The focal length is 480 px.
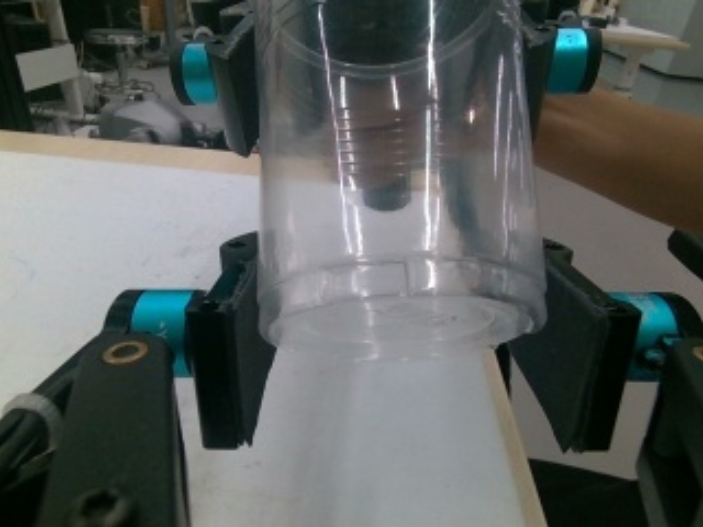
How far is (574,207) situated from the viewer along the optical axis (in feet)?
7.342

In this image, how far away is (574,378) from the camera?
0.277 feet

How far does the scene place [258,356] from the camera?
9.4cm

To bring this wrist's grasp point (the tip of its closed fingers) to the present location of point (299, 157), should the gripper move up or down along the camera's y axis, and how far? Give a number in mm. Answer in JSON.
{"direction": "up", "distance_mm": 26}

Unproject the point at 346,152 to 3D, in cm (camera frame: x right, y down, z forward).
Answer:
(-0.1, -1.9, 8.1)

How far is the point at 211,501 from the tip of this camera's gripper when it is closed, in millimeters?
148

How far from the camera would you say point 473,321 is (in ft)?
0.282

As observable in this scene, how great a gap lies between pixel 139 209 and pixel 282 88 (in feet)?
1.240

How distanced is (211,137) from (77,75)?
1.067 m

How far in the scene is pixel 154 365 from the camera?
66mm

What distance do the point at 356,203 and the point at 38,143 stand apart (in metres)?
0.631

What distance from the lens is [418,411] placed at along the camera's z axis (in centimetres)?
25.9

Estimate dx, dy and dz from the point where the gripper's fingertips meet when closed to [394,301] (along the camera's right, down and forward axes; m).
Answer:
(-0.002, -0.001, -0.036)

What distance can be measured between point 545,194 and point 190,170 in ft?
7.130

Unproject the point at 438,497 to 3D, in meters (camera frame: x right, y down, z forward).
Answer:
(0.040, 0.107, 0.217)

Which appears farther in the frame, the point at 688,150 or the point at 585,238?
the point at 585,238

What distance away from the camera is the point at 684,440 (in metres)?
0.064

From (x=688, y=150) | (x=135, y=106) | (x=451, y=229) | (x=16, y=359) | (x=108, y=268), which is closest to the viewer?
(x=451, y=229)

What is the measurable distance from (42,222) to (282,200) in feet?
1.269

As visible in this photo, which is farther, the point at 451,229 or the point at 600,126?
the point at 600,126

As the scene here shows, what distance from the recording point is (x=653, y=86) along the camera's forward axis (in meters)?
4.339

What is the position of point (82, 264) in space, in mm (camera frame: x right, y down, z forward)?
(-196, 1, 343)

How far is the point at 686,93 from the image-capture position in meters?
4.218

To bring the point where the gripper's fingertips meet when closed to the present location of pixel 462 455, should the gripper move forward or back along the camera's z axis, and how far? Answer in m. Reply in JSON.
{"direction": "forward", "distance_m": 0.124}

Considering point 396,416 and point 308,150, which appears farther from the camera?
point 396,416

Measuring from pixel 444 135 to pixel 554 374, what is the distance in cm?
5.0

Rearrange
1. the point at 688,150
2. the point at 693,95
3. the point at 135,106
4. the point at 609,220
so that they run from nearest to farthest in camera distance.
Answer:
1. the point at 688,150
2. the point at 135,106
3. the point at 609,220
4. the point at 693,95
